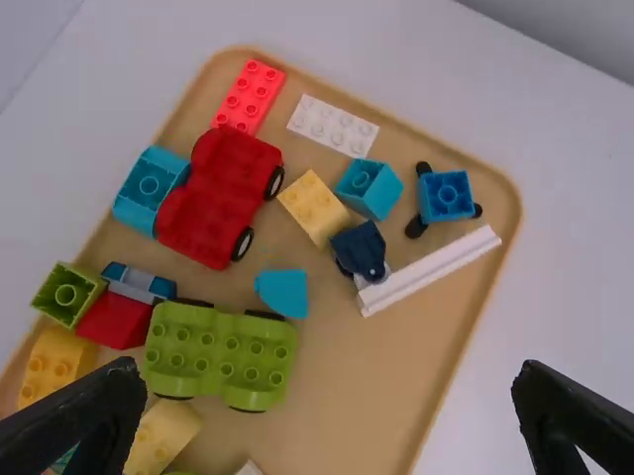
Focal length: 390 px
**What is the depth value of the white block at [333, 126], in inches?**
Approx. 11.6 inches

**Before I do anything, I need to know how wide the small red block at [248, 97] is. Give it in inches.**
Approx. 1.4 inches

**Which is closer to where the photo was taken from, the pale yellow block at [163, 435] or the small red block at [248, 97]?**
The pale yellow block

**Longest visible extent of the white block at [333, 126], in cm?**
Approx. 6.6 centimetres

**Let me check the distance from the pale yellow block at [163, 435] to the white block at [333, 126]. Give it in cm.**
Approx. 24.2 centimetres

